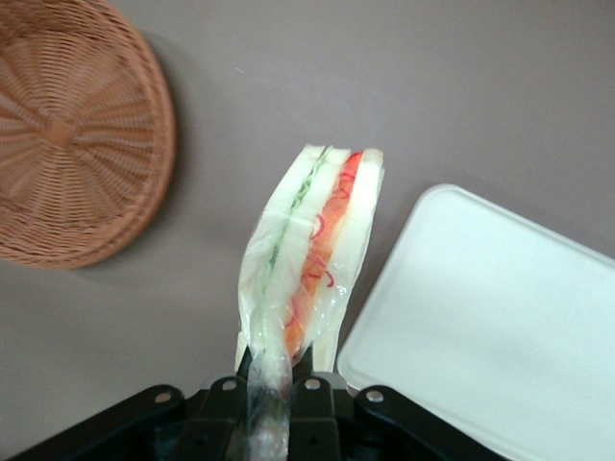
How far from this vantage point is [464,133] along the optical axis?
1.323 ft

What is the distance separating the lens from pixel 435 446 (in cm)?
8.8

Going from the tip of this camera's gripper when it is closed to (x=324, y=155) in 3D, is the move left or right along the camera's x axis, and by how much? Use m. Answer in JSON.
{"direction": "right", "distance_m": 0.020}

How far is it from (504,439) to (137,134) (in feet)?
1.857

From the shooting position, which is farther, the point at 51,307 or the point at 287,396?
the point at 51,307

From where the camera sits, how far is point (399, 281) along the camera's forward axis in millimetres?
431

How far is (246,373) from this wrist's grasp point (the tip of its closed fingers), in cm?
3.9

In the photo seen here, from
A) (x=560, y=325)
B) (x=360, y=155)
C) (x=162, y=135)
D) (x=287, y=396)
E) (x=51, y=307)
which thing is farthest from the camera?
(x=51, y=307)

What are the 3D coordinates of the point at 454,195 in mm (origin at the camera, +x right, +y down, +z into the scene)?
(159, -44, 411)

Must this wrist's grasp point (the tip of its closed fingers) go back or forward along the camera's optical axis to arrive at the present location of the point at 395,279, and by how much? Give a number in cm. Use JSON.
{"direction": "forward", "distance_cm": 26.7}

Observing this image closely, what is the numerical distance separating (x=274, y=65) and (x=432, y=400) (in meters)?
0.434

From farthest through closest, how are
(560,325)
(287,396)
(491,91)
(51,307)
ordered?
(51,307)
(560,325)
(491,91)
(287,396)

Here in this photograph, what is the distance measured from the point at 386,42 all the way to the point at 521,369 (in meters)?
0.405

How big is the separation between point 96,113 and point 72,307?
0.793ft

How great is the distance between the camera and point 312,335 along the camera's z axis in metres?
0.147

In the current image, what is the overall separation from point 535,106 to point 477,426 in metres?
0.380

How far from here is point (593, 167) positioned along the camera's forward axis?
1.313 ft

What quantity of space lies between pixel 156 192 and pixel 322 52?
230 millimetres

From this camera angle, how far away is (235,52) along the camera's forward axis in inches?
15.91

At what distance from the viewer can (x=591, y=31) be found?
379mm

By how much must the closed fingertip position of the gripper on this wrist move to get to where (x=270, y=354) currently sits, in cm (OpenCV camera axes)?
(-0.2, -0.9, -2.7)

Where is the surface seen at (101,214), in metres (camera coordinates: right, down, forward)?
(-0.243, -0.024, 0.431)

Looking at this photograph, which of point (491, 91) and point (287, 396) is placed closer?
point (287, 396)

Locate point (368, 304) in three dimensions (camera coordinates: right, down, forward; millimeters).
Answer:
(68, 81, 436)

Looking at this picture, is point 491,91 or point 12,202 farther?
point 12,202

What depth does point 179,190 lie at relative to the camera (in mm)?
432

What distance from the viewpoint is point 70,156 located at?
1.382 feet
